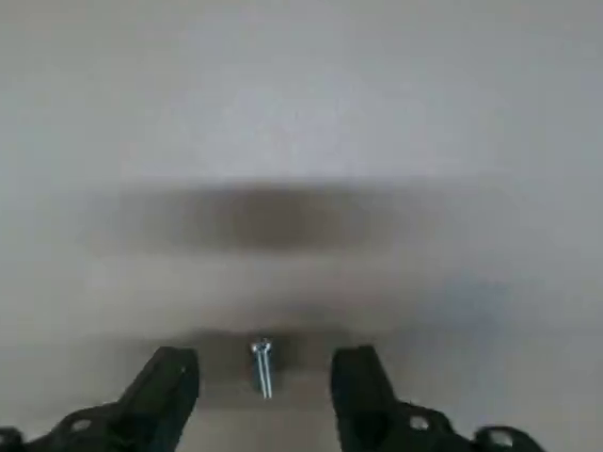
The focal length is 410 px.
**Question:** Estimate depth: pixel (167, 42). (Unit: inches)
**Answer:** It's about 6.7 inches away.

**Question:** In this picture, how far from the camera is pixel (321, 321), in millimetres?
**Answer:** About 183 millimetres from the camera.

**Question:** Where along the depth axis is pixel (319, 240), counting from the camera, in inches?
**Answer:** Pixel (319, 240) sits about 7.1 inches away.

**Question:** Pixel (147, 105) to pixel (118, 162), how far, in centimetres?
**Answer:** Best guess: 2.8 centimetres.

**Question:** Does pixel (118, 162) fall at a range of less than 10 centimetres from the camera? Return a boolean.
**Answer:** False

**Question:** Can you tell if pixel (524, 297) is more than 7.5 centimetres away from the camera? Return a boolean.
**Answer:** True

